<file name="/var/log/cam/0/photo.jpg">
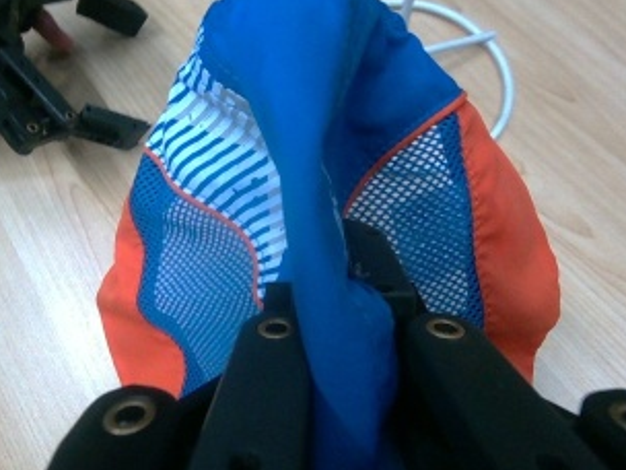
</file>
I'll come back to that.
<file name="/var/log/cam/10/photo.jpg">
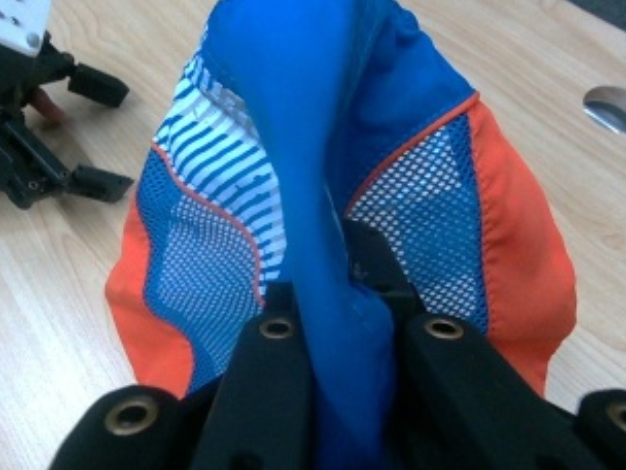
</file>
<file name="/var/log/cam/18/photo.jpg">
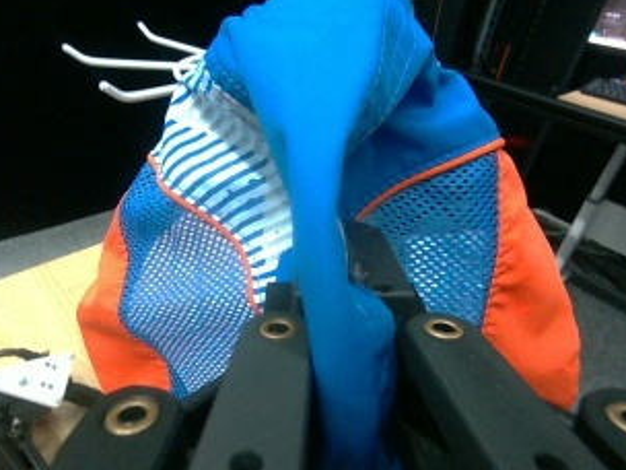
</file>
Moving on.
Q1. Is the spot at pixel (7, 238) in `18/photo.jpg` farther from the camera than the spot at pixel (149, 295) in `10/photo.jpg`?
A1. Yes

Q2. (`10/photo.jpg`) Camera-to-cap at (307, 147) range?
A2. 7.9 cm

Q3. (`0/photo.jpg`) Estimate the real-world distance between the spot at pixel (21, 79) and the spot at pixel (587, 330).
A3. 32.3 cm

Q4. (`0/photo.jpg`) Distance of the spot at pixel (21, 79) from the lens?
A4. 22.4 cm

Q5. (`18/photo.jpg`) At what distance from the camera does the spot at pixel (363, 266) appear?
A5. 9.5 cm

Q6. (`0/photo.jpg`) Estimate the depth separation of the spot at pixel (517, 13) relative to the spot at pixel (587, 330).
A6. 7.8 cm

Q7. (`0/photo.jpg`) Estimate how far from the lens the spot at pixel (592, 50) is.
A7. 30.6 cm

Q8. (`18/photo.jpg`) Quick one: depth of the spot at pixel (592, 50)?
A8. 151.0 cm

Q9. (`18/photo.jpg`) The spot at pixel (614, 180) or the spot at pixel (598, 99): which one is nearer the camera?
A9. The spot at pixel (598, 99)

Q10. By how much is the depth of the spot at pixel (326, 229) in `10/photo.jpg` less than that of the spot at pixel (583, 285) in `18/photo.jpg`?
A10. 173.1 cm

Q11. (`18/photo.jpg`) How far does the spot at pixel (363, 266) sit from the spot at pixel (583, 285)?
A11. 201.7 cm

